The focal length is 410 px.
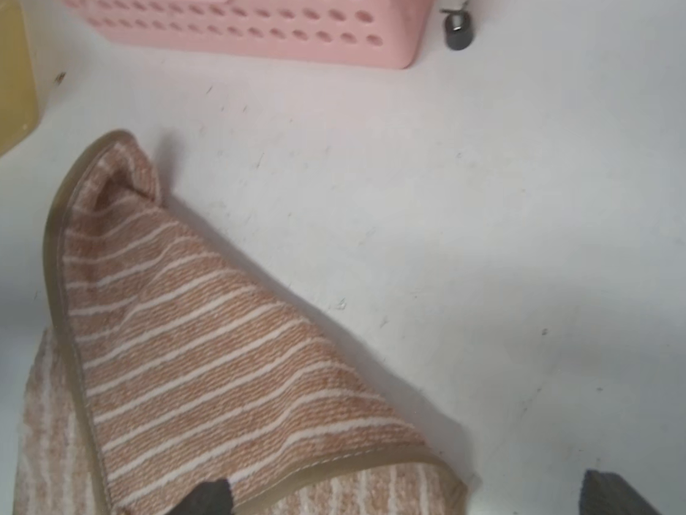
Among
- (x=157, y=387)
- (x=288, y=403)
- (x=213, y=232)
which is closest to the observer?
(x=288, y=403)

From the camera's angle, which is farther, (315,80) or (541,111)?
(315,80)

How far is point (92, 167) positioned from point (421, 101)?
0.185 metres

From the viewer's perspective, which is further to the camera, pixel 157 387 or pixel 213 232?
pixel 213 232

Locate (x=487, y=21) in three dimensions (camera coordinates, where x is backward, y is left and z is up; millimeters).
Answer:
(-210, -76, 115)

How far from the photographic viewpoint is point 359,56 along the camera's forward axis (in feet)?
0.696

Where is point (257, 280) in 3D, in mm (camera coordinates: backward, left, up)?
(-211, 43, -11)

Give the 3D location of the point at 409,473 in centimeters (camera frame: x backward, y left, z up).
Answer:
(-15.8, -2.6, -7.7)

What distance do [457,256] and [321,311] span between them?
0.224ft

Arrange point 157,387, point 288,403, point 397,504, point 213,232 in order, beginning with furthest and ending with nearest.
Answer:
point 213,232 > point 157,387 > point 288,403 > point 397,504

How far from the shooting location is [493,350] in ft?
0.563

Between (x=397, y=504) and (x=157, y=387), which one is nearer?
(x=397, y=504)

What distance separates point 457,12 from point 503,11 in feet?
0.101

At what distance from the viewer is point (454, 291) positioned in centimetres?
18.2

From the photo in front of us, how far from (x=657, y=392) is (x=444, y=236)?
0.098m

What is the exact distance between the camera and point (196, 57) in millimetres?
262

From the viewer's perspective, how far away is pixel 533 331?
0.169 meters

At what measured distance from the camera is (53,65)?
12.08 inches

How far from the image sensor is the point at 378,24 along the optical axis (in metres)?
0.187

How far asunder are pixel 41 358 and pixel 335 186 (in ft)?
0.608

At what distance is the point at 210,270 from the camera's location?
21.6 cm

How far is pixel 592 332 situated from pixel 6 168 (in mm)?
368

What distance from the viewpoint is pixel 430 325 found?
0.596ft
